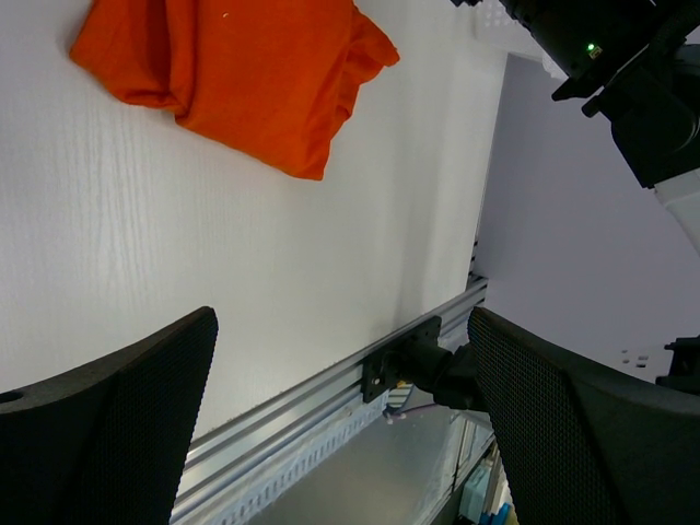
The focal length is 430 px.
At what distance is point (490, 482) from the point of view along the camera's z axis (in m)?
1.41

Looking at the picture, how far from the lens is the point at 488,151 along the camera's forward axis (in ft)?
2.28

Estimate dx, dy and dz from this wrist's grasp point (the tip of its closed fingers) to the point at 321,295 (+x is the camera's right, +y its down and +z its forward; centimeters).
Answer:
(-2.8, 1.4, 29.9)

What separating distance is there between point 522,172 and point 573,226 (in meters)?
0.13

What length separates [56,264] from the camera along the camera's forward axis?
245 mm

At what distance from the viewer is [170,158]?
0.926 feet

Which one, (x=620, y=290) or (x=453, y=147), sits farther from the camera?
(x=620, y=290)

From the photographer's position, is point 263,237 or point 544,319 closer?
point 263,237

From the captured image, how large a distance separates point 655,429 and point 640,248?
0.77 metres

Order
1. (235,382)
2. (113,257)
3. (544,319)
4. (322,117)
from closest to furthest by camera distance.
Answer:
1. (113,257)
2. (322,117)
3. (235,382)
4. (544,319)

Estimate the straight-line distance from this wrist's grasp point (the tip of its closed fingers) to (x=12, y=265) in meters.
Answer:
0.20

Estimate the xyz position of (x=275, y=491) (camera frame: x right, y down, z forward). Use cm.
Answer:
(-8.4, 25.0, 47.1)

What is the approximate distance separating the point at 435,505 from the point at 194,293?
0.92m

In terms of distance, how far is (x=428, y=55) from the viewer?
48.7 cm

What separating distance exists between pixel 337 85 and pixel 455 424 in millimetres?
821

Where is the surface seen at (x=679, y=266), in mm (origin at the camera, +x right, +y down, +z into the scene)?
(517, 2, 668)

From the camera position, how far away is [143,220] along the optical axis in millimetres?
279

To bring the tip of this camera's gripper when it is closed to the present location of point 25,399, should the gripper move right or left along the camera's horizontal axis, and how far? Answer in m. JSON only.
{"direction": "left", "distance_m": 0.052}

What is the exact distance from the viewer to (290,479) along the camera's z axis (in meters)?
0.49

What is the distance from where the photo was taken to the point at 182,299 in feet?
1.04

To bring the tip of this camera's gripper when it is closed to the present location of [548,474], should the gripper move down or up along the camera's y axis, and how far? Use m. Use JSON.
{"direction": "down", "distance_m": 0.027}

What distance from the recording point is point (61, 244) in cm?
24.5

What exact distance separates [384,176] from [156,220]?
0.27 m

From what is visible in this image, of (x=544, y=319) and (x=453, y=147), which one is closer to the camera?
(x=453, y=147)

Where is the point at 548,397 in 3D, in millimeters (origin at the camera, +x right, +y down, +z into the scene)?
(43, 29, 92)

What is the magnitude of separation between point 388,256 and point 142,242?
31.3 centimetres

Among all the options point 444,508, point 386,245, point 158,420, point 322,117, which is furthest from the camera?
point 444,508
